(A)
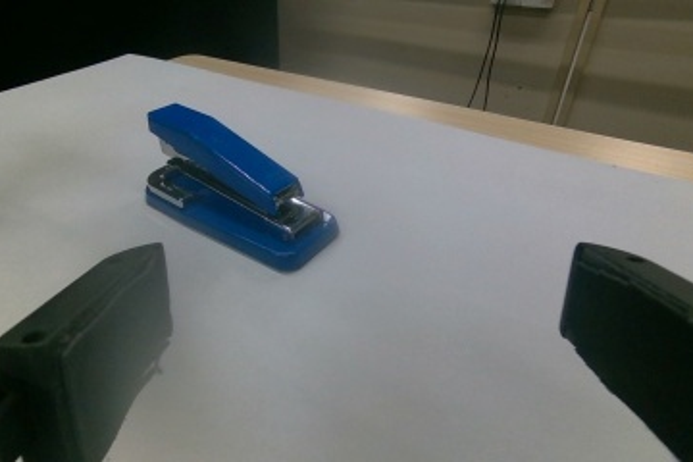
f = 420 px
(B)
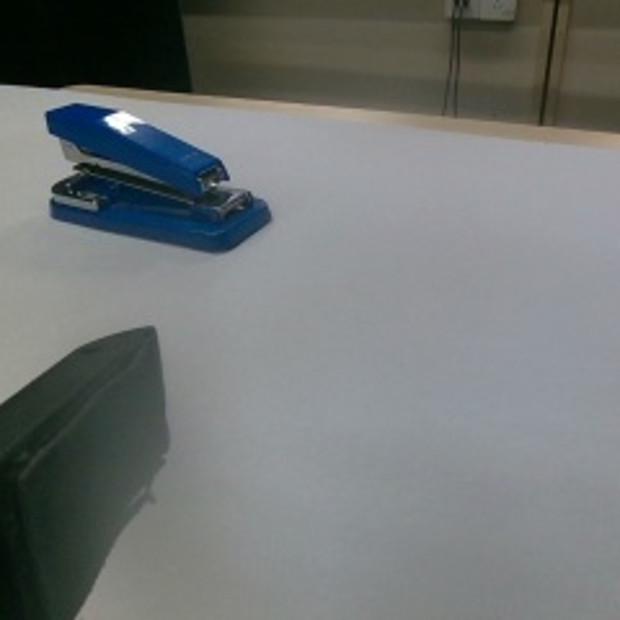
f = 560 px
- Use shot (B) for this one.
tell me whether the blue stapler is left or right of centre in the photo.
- left
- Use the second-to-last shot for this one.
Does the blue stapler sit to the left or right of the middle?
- left
